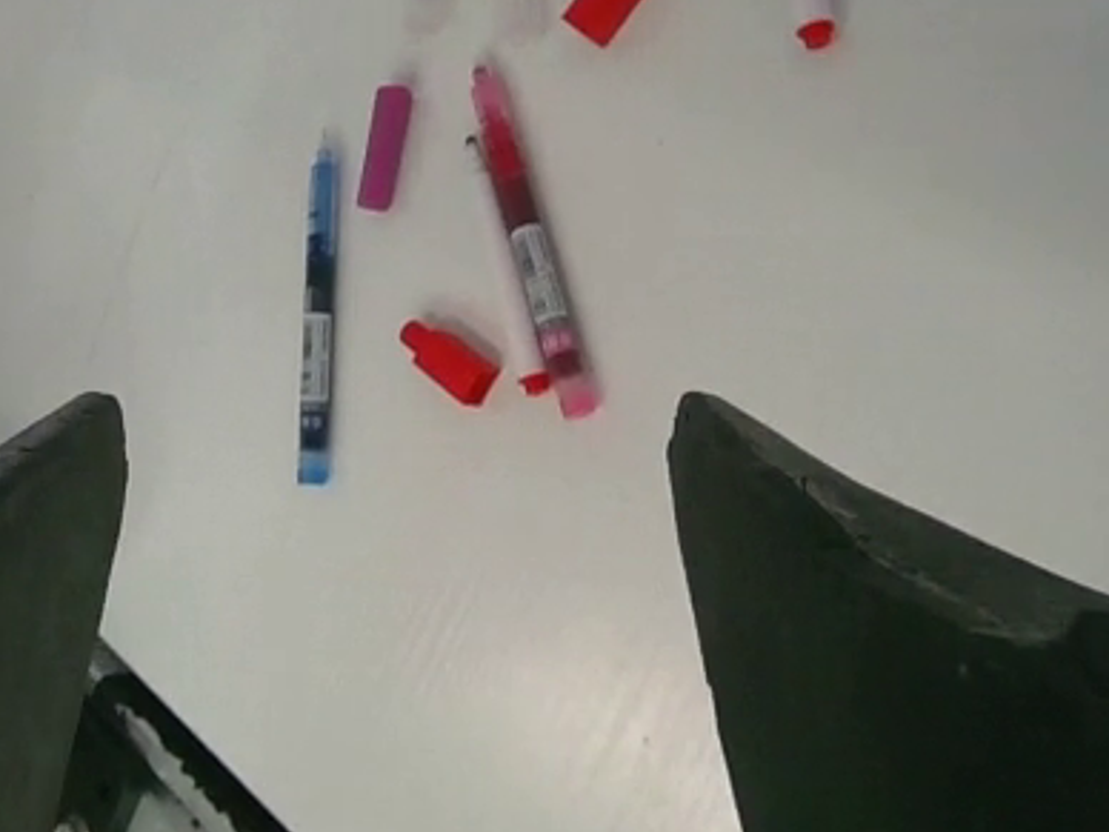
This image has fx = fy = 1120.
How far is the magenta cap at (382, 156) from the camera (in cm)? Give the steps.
Real size ≈ 4.4 cm
Opposite edges: (372, 211), (398, 82)
Size in the image = √((398 − 372)² + (211 − 82)²) = 132 px
Distance from the camera = focal length × real size / size in the image = 1120 × 4.4 / 132 = 37.3 cm
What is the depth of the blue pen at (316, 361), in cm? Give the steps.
Real size ≈ 12.0 cm
Opposite edges: (312, 485), (326, 139)
Size in the image = √((326 − 312)² + (485 − 139)²) = 346 px
Distance from the camera = focal length × real size / size in the image = 1120 × 12.0 / 346 = 38.8 cm
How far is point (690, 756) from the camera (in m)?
0.29
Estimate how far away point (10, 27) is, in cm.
53.8
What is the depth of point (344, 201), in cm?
39.1
